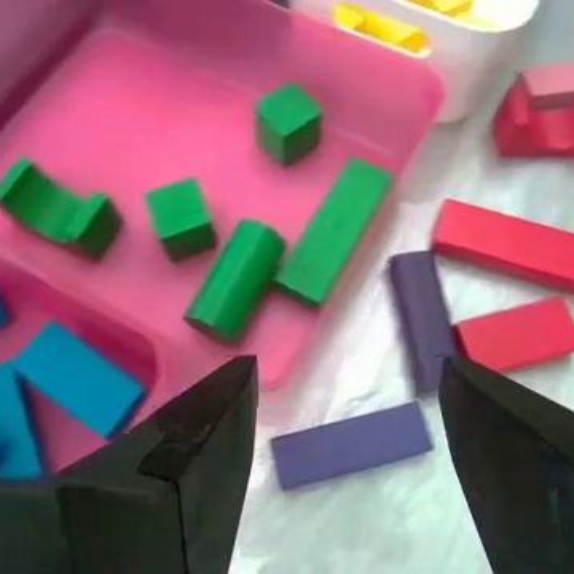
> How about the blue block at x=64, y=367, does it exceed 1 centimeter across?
Yes
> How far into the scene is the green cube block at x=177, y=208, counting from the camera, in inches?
10.8 inches
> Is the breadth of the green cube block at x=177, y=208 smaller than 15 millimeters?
No
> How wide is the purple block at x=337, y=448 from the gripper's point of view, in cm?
2.3 centimeters
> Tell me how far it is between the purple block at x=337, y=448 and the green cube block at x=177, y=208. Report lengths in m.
0.147 meters
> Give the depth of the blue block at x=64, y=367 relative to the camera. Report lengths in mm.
244 millimeters
